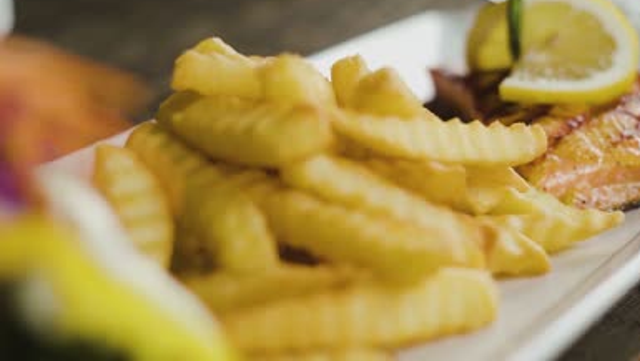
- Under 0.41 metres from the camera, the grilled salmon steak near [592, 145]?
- No.
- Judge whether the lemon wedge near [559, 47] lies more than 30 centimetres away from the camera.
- Yes.
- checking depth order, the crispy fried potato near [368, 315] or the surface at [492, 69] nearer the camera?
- The crispy fried potato near [368, 315] is closer to the camera.
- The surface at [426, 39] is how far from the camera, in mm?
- Its depth is about 806 millimetres.
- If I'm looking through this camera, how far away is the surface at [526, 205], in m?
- Roughly 0.555 metres from the viewpoint.
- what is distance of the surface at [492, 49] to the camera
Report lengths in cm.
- 69.0 centimetres from the camera.
